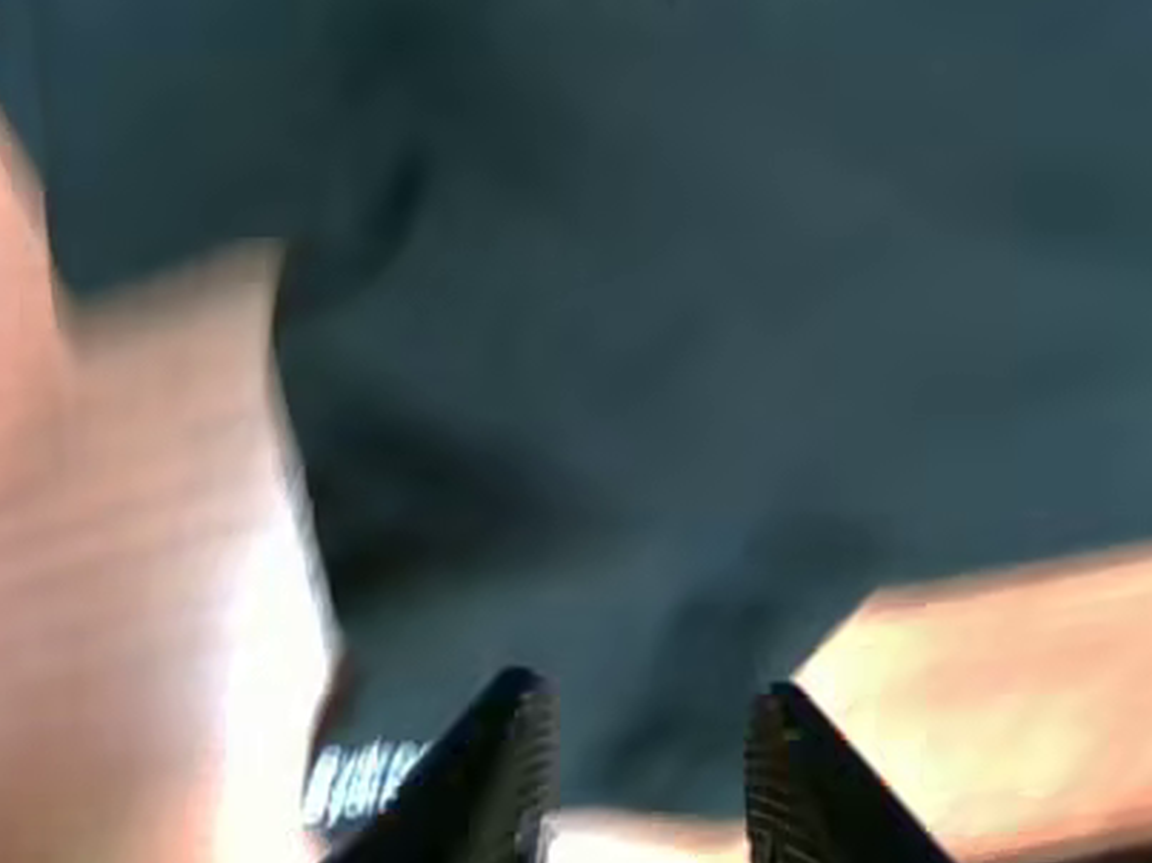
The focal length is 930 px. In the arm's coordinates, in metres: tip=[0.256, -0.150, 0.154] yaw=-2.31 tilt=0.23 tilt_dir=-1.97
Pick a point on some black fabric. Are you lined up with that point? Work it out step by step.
Black fabric: at (910, 227)
Going straight down, the gripper lands at: (518, 292)
Offset right in the picture ~ 0.109 m
Offset up in the picture ~ 0.014 m
Picture right, in the arm's axes = (cos(yaw), sin(yaw)) = (cos(-2.31), sin(-2.31)) = (-0.674, -0.739)
Picture up, in the arm's axes = (-sin(yaw), cos(yaw)) = (0.739, -0.674)
Move = offset right * picture right + offset up * picture up = 0.109 * (-0.674, -0.739) + 0.014 * (0.739, -0.674) = (-0.063, -0.090) m
Goal = tip + move = (0.256, -0.150) + (-0.063, -0.090) = (0.193, -0.240) m
Distance to move = sqrt((-0.063)**2 + (-0.090)**2) = 0.110 m
Lined up (within 0.02 m)? 0.110 >= 0.02, so no
